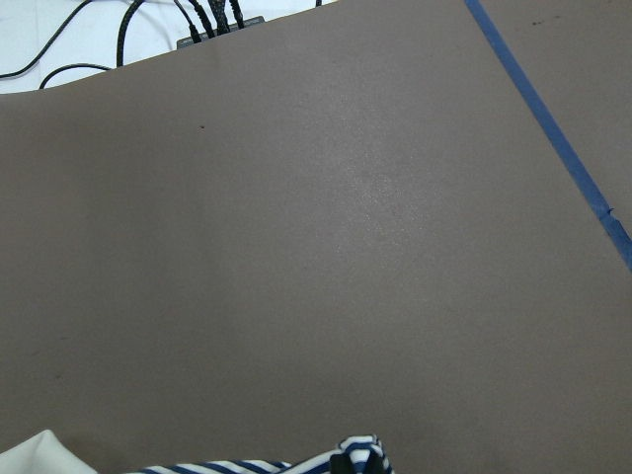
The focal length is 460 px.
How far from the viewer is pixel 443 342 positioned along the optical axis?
0.806 feet

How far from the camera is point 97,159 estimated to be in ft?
1.03

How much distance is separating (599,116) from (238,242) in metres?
0.24

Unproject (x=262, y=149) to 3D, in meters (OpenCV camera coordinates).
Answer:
(-0.037, -0.057, 0.305)

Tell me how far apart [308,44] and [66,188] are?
0.20 meters

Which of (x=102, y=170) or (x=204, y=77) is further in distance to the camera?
(x=204, y=77)

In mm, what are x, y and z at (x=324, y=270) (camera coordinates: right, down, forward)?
(4, 20, 268)

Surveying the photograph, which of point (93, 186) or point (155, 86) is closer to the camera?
point (93, 186)

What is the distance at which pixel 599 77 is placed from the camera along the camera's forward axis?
305mm

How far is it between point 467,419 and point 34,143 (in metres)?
0.33

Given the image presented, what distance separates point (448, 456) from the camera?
223 mm

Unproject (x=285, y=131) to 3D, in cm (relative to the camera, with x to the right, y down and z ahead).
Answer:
(-2.1, -7.0, 30.9)

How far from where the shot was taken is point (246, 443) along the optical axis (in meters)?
0.23

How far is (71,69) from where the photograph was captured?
49.8 cm

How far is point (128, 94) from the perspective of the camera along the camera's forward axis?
334 mm

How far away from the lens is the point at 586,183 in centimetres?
27.5

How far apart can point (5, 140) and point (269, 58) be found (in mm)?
198

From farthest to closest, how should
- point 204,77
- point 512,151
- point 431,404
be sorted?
point 204,77
point 512,151
point 431,404

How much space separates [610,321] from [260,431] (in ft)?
0.64

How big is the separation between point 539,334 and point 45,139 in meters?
0.34

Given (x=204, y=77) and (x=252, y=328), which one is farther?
(x=204, y=77)

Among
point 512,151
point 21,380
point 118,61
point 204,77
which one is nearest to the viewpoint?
point 21,380

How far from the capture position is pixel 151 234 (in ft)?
0.94
